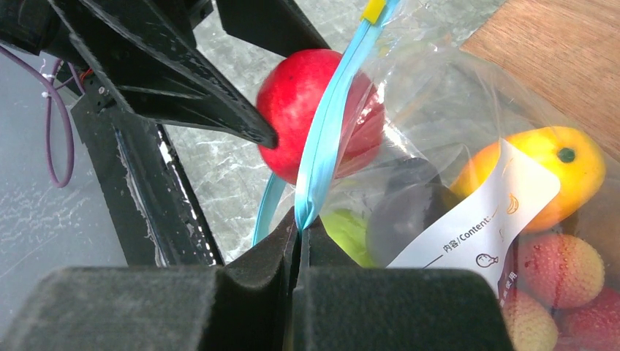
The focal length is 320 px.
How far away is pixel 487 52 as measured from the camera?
0.866 feet

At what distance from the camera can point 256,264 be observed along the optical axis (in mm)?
80

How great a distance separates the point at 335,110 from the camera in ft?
0.43

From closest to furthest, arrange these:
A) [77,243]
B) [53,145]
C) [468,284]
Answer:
[468,284] → [77,243] → [53,145]

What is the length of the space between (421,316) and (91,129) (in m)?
0.54

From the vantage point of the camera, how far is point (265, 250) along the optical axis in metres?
0.09

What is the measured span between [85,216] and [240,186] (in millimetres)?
248

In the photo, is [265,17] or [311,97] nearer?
[311,97]

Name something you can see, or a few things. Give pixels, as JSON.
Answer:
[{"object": "zip-top bag", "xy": [453, 96]}]

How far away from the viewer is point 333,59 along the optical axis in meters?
0.17

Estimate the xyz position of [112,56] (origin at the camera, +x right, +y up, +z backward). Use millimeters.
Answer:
(-92, 53, -141)

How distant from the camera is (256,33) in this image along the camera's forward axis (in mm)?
193

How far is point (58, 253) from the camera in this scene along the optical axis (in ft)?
1.45

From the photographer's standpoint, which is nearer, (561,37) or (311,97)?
(311,97)

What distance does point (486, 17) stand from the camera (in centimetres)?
28.1

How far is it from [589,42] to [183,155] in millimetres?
405

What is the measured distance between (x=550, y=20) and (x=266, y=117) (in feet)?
0.82

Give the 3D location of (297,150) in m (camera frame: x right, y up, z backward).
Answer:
(-0.009, 0.012, -0.162)
